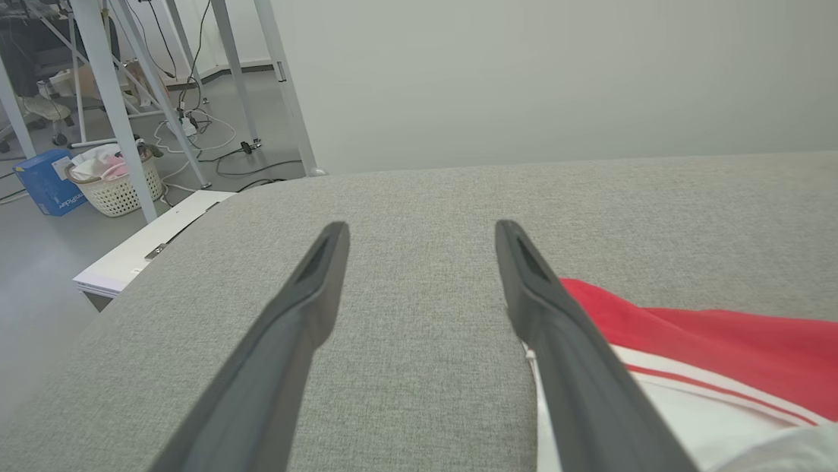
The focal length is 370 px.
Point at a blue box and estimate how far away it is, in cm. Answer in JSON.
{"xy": [40, 172], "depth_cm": 126.4}
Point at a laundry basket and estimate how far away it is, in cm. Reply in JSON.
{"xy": [111, 194], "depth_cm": 120.6}
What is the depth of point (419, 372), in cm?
22.2
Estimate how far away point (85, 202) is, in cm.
142.0
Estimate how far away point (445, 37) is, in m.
0.576
